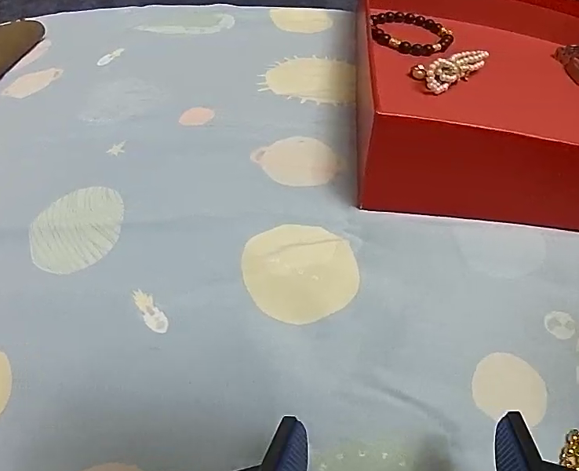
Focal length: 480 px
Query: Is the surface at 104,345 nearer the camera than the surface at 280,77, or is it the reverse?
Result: The surface at 104,345.
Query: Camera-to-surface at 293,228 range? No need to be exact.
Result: 201 millimetres.
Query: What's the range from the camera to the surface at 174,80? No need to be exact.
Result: 278 millimetres.
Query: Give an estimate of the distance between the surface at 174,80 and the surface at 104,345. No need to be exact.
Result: 172 millimetres.
